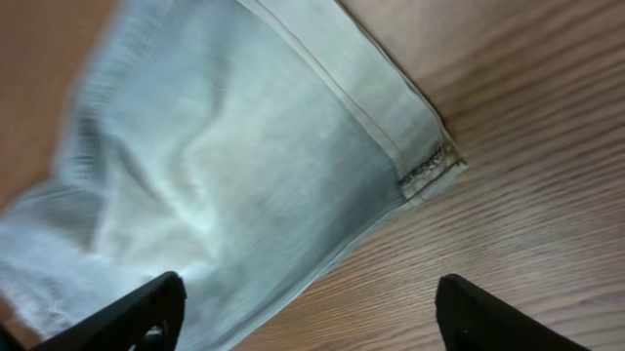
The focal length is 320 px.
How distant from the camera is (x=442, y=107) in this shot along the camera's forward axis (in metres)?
0.18

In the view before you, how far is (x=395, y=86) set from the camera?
180mm

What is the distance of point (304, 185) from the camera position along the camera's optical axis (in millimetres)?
225

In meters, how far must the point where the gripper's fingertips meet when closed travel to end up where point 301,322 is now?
0.21

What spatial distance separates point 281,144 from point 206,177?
7.4 cm

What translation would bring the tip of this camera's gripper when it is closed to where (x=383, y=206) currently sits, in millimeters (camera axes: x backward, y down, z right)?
(-116, -14, 49)

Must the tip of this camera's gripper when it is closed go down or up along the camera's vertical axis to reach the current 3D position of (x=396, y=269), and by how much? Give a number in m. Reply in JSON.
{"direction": "down", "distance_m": 0.033}

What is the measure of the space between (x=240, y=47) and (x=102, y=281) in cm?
32.3

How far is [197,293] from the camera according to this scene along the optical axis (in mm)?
312

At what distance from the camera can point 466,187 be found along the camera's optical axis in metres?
0.19

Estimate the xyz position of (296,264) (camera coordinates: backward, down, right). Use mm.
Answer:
(-255, 73, -11)

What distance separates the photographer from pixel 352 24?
17.5 cm

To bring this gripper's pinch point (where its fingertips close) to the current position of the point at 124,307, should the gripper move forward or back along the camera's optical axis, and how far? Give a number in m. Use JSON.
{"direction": "back", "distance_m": 0.027}

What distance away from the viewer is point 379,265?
0.23 meters

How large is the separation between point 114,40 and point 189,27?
0.224ft

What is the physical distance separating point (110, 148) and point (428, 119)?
10.18 inches

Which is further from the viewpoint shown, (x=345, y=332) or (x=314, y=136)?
(x=345, y=332)

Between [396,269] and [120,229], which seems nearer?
[396,269]

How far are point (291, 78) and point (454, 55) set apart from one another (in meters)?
0.09

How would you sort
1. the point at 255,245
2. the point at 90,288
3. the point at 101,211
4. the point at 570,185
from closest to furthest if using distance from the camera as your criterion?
the point at 570,185 < the point at 255,245 < the point at 101,211 < the point at 90,288

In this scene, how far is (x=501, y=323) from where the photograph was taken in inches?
2.52

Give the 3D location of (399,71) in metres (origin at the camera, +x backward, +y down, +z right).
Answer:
(-0.177, -0.057, 0.051)

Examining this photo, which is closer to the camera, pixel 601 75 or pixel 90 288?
pixel 601 75

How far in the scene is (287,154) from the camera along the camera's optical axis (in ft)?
0.72

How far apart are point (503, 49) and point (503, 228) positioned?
10.3cm

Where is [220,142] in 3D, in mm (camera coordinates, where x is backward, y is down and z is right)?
(-234, -23, -66)

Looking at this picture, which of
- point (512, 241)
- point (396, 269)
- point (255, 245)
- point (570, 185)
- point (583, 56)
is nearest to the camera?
point (583, 56)
